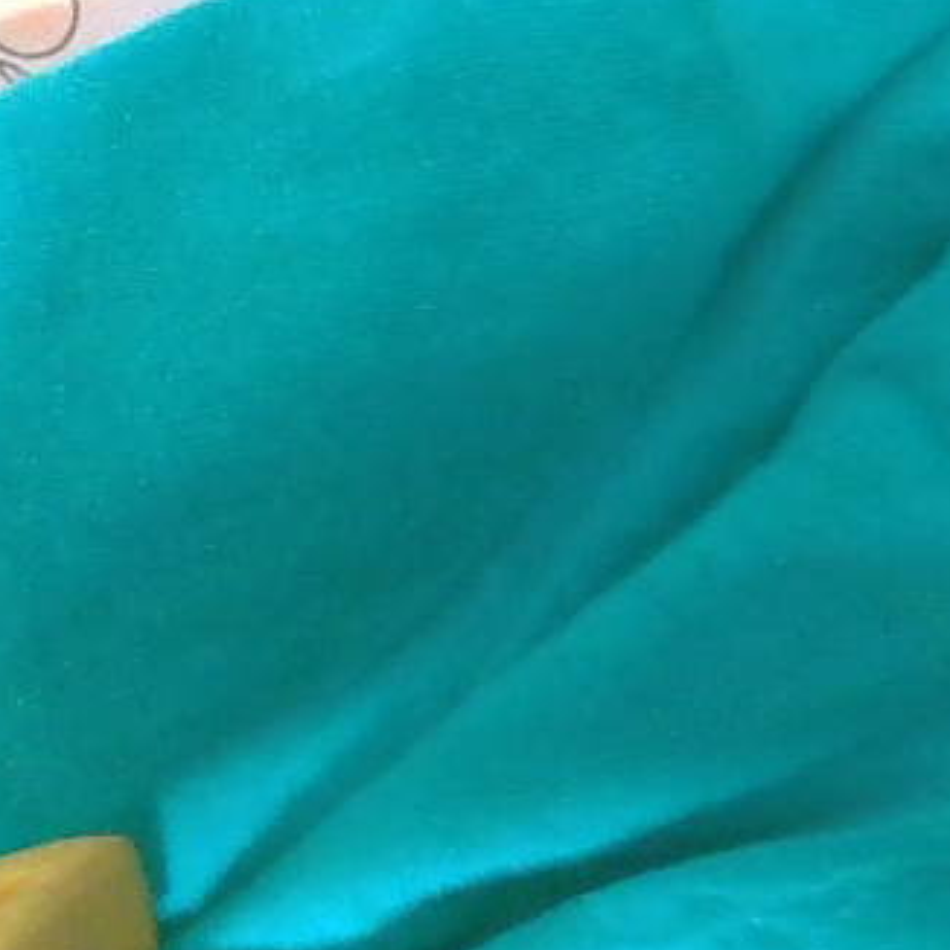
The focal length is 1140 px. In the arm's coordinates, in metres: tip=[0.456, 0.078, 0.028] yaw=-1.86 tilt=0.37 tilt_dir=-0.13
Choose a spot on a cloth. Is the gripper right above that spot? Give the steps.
Cloth: pixel (598, 566)
Going straight down, the gripper lands at: (600, 884)
Error right in the image ≈ 0.000 m
Error up in the image ≈ 0.025 m
Image right, in the arm's axes = (cos(yaw), sin(yaw)) = (cos(-1.86), sin(-1.86)) = (-0.285, -0.958)
Image up, in the arm's axes = (-sin(yaw), cos(yaw)) = (0.958, -0.285)
Move = error right × image right + error up × image up = 0.000 × (-0.285, -0.958) + 0.025 × (0.958, -0.285) = (0.024, -0.007) m
New position = tip + move = (0.456, 0.078) + (0.024, -0.007) = (0.480, 0.071) m
Distance to move = √(0.024² + (-0.007)²) = 0.025 m
Lined up (within 0.02 m)? 0.025 ≥ 0.02, so no
